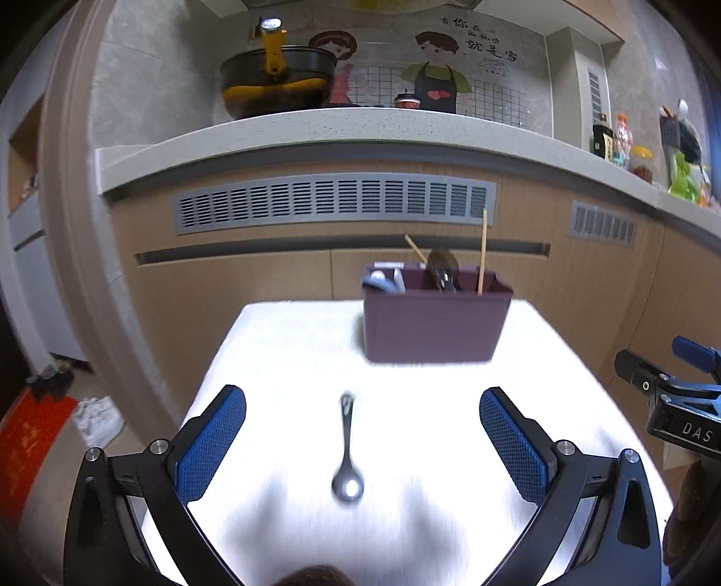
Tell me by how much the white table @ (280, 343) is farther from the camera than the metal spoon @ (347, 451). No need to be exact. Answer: 152 millimeters
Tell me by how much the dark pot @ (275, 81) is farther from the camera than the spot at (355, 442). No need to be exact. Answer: 189 millimeters
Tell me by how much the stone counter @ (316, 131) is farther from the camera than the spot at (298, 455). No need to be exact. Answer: 121 millimeters
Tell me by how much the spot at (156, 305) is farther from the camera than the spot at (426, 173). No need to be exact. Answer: 100 millimeters
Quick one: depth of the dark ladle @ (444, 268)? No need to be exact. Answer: 349 millimeters
